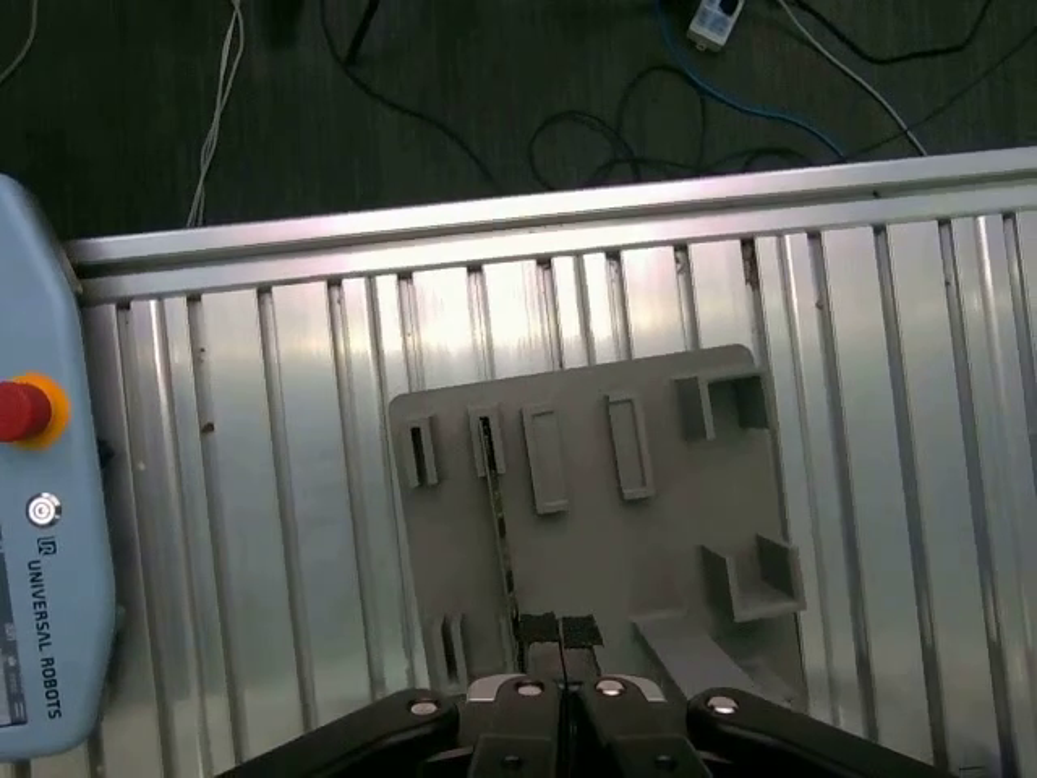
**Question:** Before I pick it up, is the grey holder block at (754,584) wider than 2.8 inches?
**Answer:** No

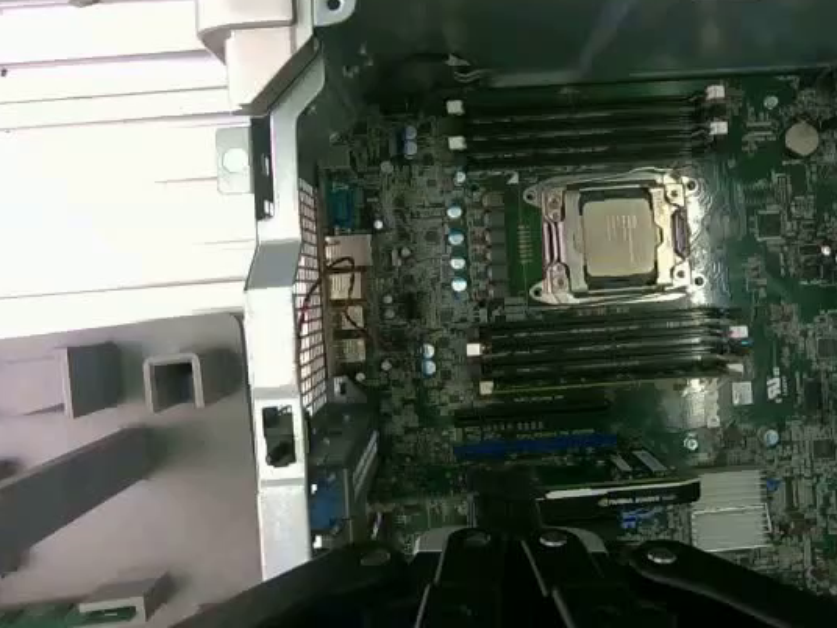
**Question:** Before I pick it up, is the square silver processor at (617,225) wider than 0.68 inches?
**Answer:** Yes

